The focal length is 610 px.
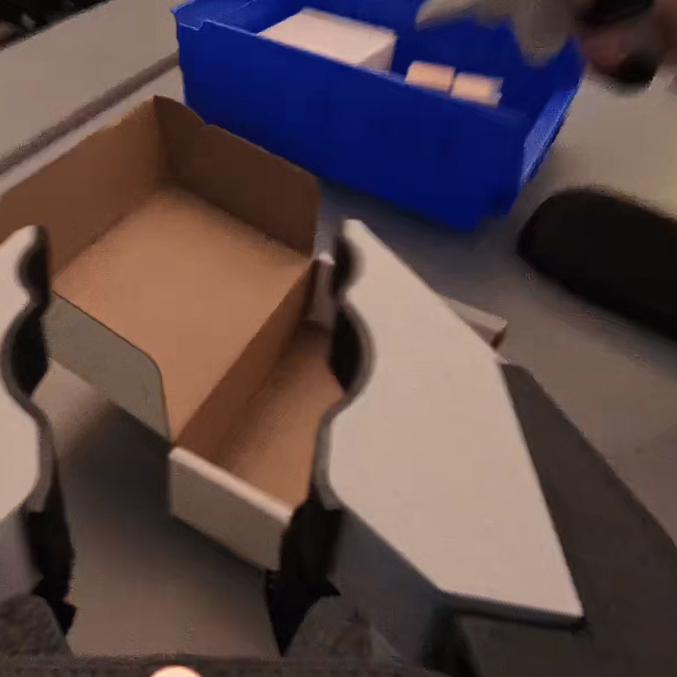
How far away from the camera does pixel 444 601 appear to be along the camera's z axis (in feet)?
0.23

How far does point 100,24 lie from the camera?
2.116 ft

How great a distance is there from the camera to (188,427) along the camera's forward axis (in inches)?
10.47

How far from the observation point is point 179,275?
0.31 meters

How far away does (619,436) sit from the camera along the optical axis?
15.31 inches

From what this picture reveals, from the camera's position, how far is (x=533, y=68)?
57.9 cm

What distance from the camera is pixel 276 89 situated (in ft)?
1.51

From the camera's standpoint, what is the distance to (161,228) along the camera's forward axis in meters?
0.32
